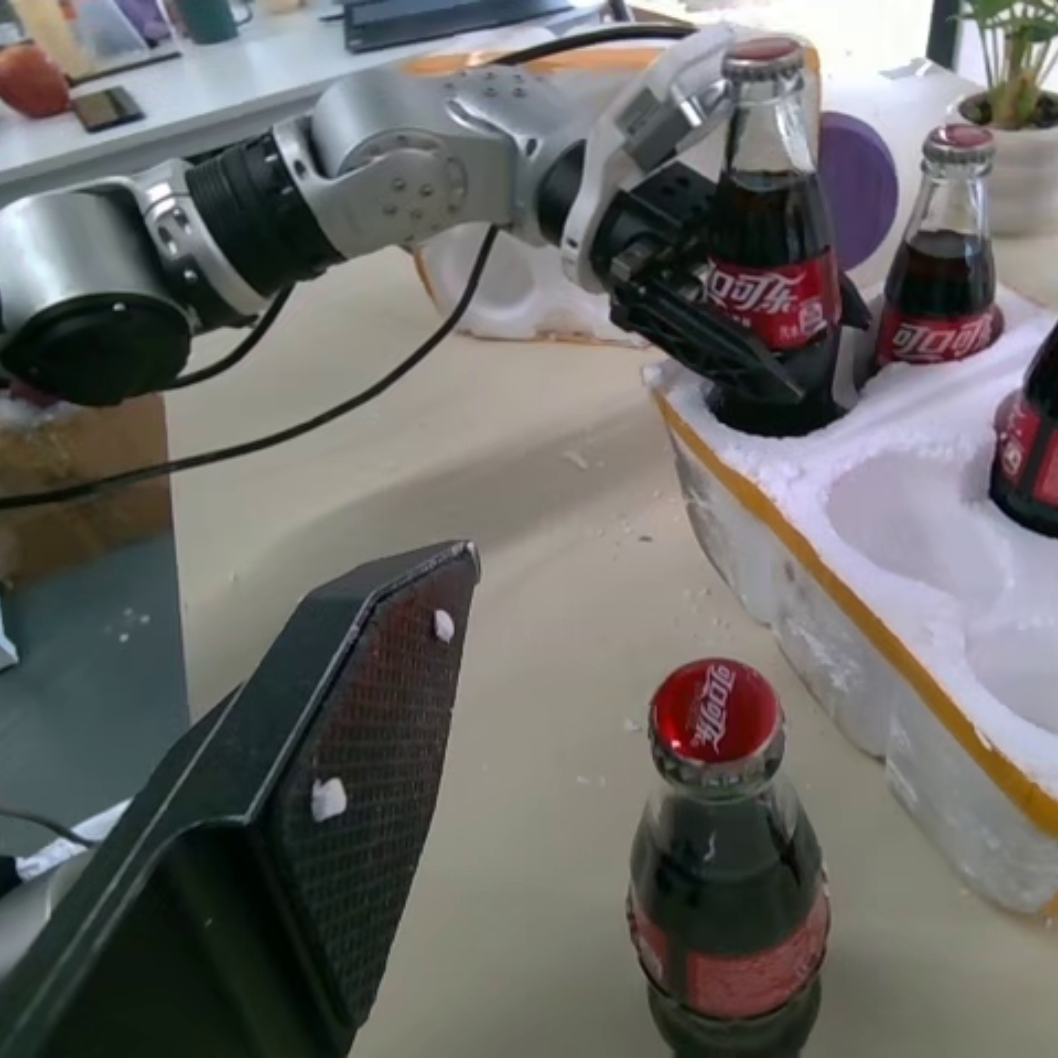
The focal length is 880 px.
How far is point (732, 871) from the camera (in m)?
0.203
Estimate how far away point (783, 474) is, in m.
0.332
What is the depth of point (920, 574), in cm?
31.9
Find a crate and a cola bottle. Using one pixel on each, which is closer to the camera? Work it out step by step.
Crate: pixel (931, 662), depth ≈ 26.5 cm
Cola bottle: pixel (768, 223), depth ≈ 30.8 cm
Comparison: 26.5 < 30.8
Closer: crate
